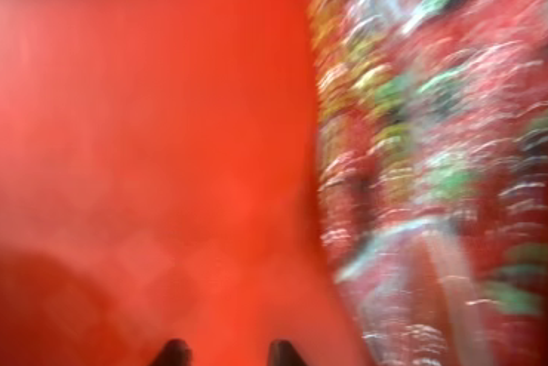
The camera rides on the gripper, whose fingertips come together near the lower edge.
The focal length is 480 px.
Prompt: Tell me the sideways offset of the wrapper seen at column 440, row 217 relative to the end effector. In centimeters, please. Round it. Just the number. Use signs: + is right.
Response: +5

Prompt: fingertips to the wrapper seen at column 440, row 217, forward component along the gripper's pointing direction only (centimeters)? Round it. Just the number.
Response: 3

